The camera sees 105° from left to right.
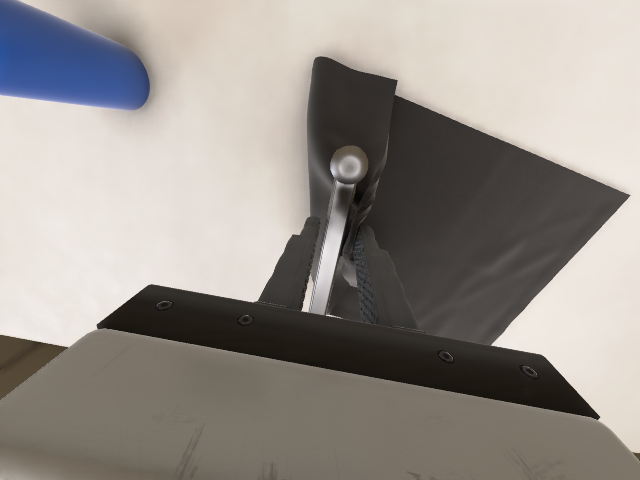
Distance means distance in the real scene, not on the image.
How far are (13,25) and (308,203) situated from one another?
10.34 inches

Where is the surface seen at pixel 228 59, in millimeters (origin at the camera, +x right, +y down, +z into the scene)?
(-99, -196, 265)

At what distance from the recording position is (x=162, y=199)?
33.4 centimetres

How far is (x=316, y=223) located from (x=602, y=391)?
1.892 ft

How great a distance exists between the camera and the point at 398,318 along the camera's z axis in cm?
9.9

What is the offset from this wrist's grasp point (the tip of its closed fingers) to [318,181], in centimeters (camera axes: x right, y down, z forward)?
(-1.6, -5.9, 6.0)

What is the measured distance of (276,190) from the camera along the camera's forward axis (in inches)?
12.46

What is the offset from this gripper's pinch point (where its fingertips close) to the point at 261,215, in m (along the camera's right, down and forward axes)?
(-0.094, -0.028, 0.124)

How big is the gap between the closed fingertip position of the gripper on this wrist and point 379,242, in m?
0.14

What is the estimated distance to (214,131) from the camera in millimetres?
295

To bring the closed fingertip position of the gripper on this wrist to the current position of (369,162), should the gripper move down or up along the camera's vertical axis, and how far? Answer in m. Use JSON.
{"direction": "up", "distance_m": 0.066}

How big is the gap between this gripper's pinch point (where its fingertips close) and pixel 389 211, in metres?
0.13

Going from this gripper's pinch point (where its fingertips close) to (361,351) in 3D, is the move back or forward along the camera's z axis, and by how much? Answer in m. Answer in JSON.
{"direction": "back", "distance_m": 0.141}

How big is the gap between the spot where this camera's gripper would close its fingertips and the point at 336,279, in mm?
146

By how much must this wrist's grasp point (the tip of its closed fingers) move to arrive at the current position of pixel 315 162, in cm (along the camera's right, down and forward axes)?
(-1.9, -7.3, 3.7)

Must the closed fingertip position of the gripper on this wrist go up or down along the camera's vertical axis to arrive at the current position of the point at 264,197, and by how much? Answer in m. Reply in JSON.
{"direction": "up", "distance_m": 0.051}

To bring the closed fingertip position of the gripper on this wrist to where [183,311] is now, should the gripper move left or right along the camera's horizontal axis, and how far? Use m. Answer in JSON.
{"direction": "left", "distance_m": 0.054}

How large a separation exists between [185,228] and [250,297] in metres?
0.14

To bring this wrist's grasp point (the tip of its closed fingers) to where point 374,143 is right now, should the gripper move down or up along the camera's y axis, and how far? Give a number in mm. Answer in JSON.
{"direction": "up", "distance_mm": 87}

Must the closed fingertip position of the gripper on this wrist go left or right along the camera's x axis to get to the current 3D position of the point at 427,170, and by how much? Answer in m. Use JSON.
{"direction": "right", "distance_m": 0.112}
